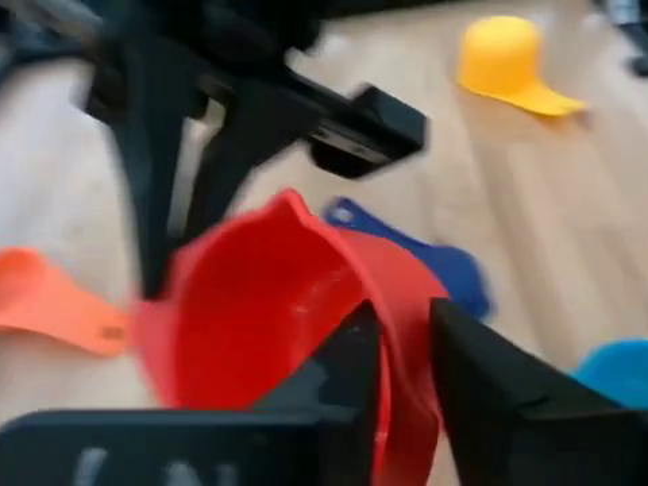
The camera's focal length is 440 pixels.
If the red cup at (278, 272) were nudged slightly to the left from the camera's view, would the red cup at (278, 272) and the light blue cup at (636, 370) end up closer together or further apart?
further apart
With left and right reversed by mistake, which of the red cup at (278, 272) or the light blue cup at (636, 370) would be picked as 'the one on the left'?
the light blue cup
